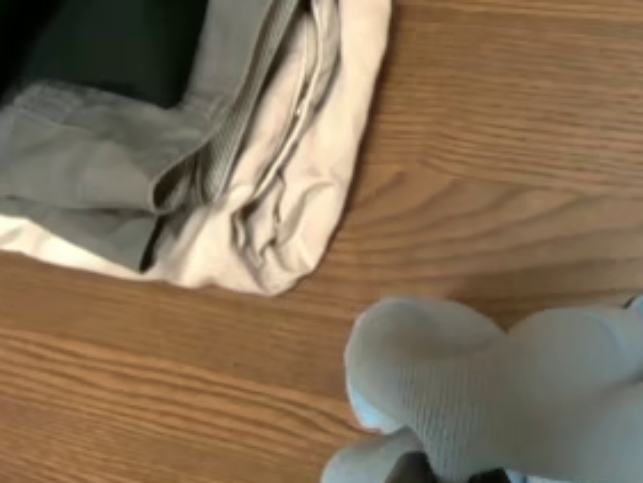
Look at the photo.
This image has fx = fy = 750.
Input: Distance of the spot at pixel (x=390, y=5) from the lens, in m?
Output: Around 0.375 meters.
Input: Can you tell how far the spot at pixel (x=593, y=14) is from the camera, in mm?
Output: Around 357 millimeters.
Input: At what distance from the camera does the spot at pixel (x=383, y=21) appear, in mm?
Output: Somewhere near 372 millimeters.
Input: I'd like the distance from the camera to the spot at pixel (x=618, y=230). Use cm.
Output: About 34.0 centimeters from the camera.
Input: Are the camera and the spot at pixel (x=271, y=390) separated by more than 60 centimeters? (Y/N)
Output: N
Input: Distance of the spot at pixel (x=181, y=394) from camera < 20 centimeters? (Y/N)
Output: N
